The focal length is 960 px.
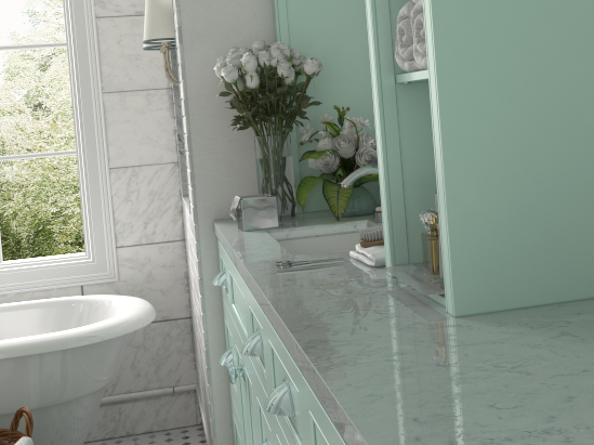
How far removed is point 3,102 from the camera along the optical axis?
954 cm

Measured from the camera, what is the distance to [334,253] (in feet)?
8.48

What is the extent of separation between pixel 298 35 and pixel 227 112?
390 mm

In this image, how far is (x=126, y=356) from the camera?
487cm

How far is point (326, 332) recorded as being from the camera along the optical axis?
1.71 metres

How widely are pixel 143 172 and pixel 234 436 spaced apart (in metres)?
1.60

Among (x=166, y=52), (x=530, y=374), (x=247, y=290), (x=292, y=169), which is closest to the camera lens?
(x=530, y=374)

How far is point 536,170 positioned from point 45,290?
348 centimetres

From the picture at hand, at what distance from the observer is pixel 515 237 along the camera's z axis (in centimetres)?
173

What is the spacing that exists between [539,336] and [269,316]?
67cm

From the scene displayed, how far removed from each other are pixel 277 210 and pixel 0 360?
47.5 inches

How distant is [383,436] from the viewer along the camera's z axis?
116 cm

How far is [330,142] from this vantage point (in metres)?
3.37

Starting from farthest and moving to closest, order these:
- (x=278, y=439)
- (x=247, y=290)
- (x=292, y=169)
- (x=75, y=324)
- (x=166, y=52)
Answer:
(x=75, y=324) > (x=166, y=52) > (x=292, y=169) > (x=247, y=290) > (x=278, y=439)

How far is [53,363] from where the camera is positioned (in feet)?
12.5

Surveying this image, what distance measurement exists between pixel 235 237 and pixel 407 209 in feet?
3.44

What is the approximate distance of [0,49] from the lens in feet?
15.2

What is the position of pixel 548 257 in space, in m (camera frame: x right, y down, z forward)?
(0.46, 0.06, 1.74)

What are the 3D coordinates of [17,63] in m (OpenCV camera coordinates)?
(-2.70, -1.55, 9.53)

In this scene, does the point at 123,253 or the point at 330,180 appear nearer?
the point at 330,180

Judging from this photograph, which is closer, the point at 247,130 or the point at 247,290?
the point at 247,290

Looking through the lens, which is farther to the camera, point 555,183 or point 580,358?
point 555,183

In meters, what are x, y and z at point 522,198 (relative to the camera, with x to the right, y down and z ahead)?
(0.41, -0.04, 1.72)
